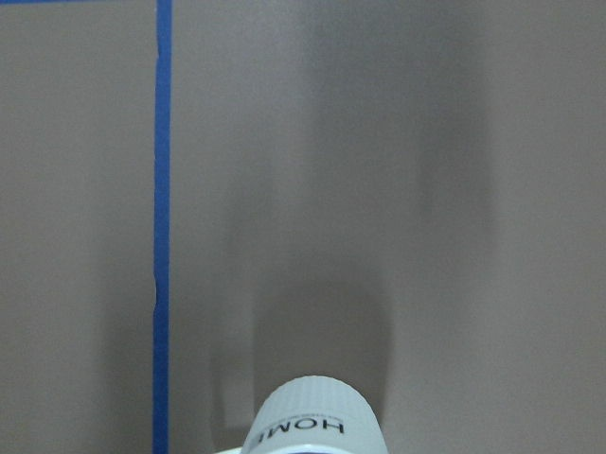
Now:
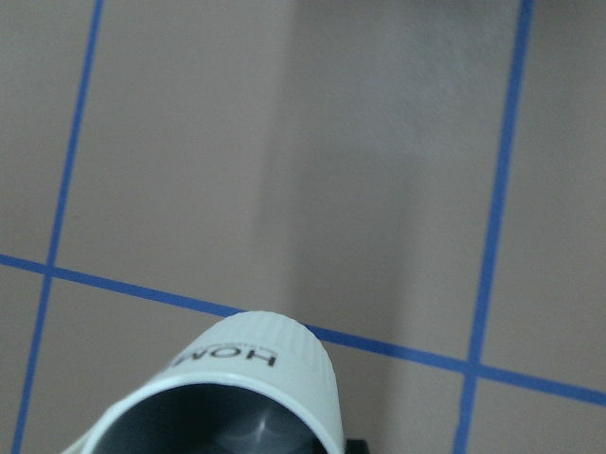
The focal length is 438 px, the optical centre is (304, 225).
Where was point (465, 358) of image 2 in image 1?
out of view
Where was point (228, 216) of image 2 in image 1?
out of view
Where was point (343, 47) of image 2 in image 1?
out of view
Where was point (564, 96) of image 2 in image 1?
out of view
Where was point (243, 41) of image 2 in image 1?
out of view
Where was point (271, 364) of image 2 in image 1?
moved
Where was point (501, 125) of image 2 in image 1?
out of view
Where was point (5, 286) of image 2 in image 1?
out of view
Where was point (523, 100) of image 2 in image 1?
out of view
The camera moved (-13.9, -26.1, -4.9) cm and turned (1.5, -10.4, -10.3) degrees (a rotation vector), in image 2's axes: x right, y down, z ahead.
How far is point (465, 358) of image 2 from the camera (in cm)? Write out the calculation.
Same point in image 1: out of view, so can't triangulate
Depth by eye ~ 34.1 cm
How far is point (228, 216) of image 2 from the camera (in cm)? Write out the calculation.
Same point in image 1: out of view, so can't triangulate
Depth by eye ~ 39.4 cm
